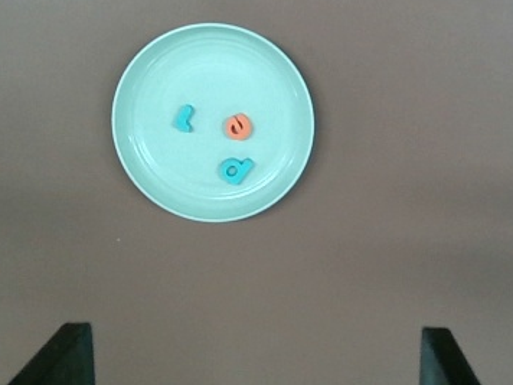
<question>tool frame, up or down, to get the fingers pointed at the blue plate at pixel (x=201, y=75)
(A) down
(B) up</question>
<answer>(B)</answer>
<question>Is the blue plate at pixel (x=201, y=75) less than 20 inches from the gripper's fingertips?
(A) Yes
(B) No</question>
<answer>(A)</answer>
